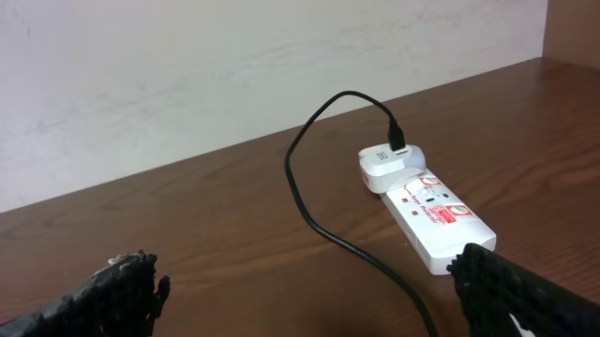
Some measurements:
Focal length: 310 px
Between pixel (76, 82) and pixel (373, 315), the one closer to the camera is pixel (373, 315).
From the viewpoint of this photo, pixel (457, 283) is 8.7 centimeters away.
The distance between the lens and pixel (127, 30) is 50.4 centimeters.
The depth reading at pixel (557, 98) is 46.1 centimeters.
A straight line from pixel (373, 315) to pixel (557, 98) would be 45.6 centimeters long.
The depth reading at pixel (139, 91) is 55.1 centimeters.
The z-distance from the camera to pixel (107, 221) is 49.2 centimeters.
